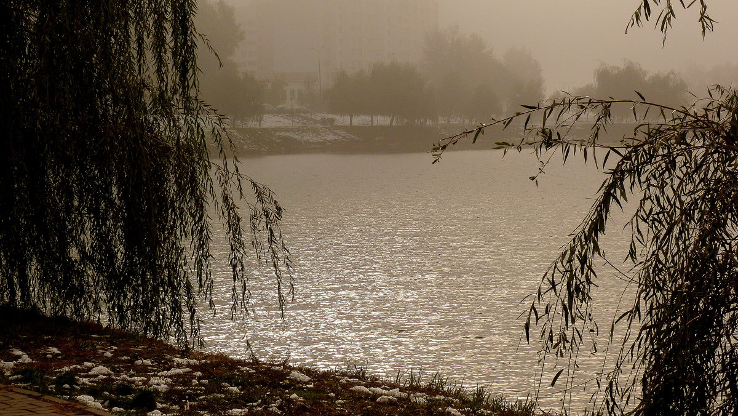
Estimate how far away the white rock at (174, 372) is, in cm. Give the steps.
Edges: (157, 374), (191, 369)
Actual span ≈ 29.8 cm
Span in the image = √((191 − 157)² + (374 − 369)²) = 34 px
Focal length ≈ 1320 px
Depth = focal length × actual span ÷ span in the image = 1320 × 29.8 ÷ 34 = 1156.9 cm
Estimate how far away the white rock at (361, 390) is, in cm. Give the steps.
Edges: (349, 388), (371, 392)
Actual span ≈ 19.7 cm
Span in the image = √((371 − 349)² + (392 − 388)²) = 22 px
Depth = focal length × actual span ÷ span in the image = 1320 × 19.7 ÷ 22 = 1182.0 cm
